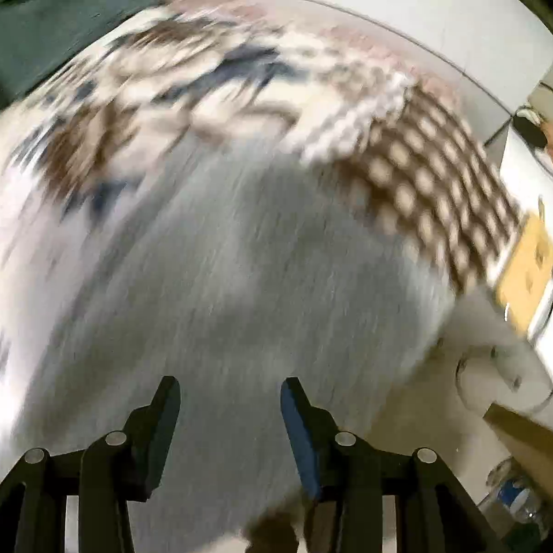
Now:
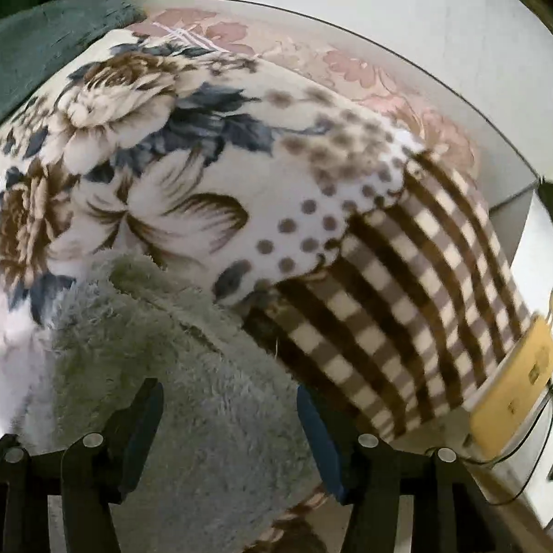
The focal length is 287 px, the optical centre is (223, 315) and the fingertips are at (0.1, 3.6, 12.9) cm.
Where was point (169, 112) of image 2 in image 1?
[218, 61]
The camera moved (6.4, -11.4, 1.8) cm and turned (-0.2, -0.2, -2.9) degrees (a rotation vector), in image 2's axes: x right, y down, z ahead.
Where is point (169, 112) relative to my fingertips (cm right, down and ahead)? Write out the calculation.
Same point in image 1: (218, 61)
Lens distortion: too large to triangulate
Depth by eye ≈ 23.3 cm
Right of the camera ≈ -5.5 cm
Down from the camera ≈ -20.5 cm
Offset = (right, down, depth) - fingertips = (-5.5, -20.5, 23.3) - (0.1, 3.6, 12.9) = (-5.6, -24.1, 10.4) cm
Between the fingers? no
